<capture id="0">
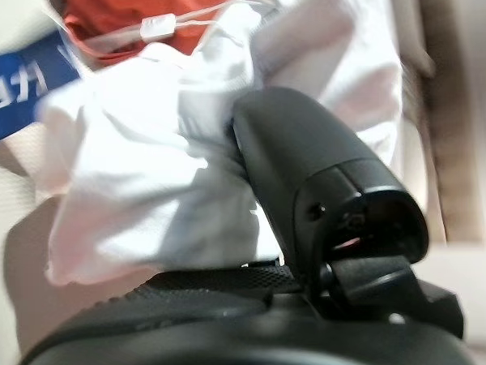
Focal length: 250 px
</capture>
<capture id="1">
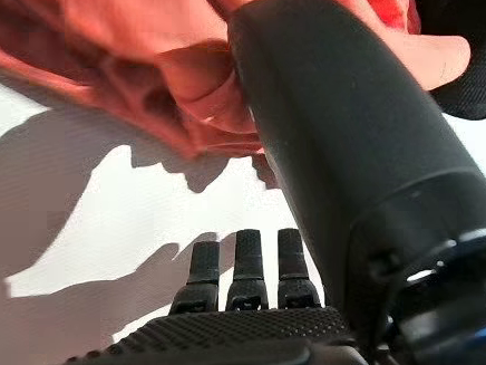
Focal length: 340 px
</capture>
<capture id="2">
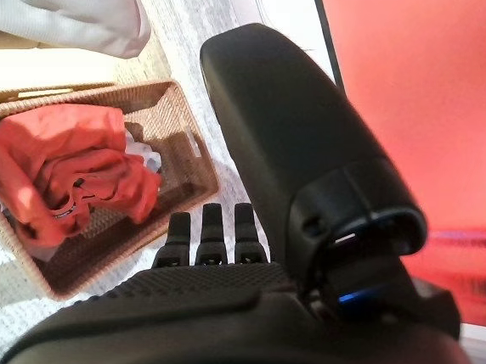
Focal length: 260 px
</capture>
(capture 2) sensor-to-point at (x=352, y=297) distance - 2.0 inches
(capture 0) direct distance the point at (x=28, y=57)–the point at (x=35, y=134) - 2.5 inches
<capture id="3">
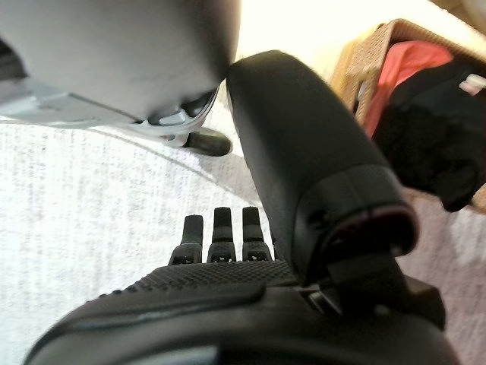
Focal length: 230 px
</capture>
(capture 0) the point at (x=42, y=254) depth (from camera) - 8.4 inches
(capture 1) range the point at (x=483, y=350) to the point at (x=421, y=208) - 0.8 inches
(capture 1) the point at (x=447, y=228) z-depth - 1.8 inches
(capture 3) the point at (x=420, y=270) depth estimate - 37.2 inches
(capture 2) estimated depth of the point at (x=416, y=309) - 2.0 inches
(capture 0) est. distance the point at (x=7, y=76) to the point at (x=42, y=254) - 6.0 inches
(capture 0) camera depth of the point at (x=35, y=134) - 8.3 inches
